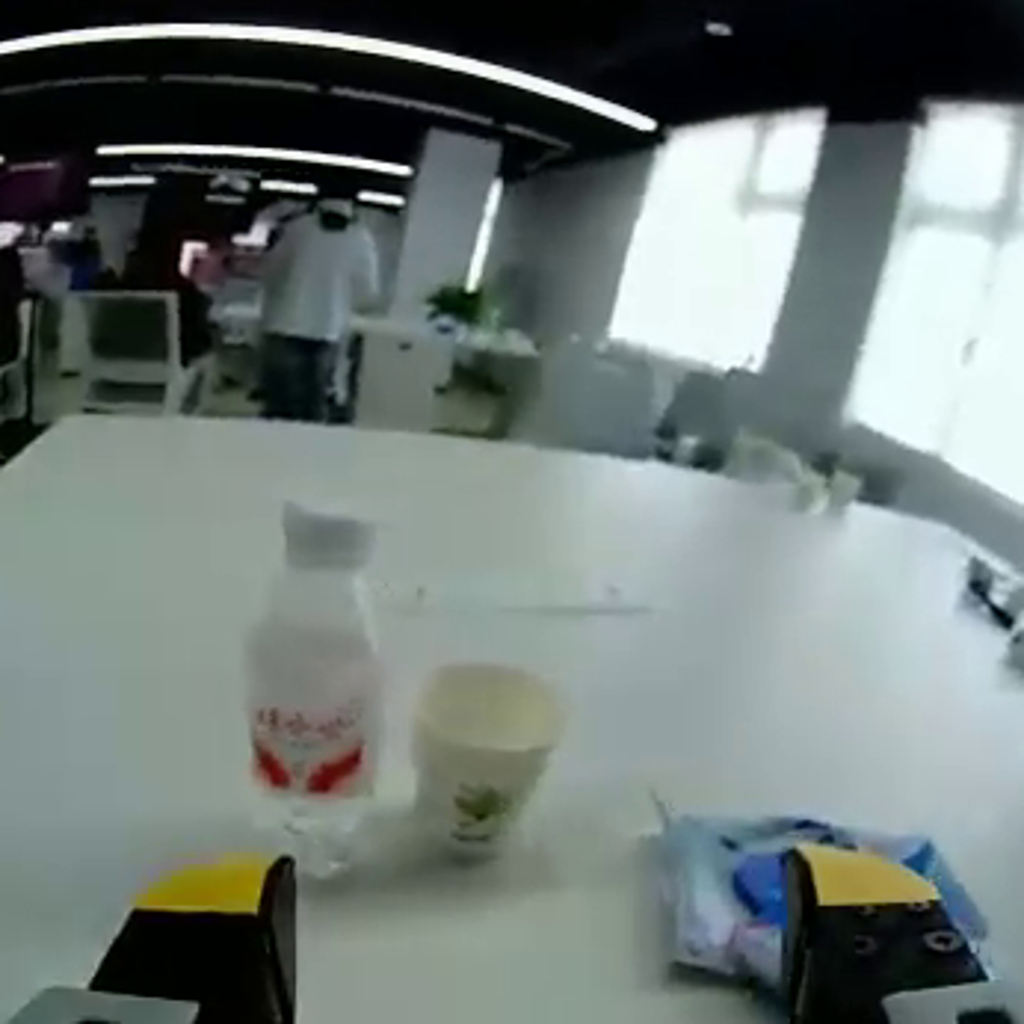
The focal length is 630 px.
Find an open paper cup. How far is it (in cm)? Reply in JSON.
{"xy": [483, 753], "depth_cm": 25.9}
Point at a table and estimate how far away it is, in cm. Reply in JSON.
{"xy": [13, 726], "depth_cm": 28.0}
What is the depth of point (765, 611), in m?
0.678
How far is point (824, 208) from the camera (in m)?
2.581
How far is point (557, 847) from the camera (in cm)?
31.8
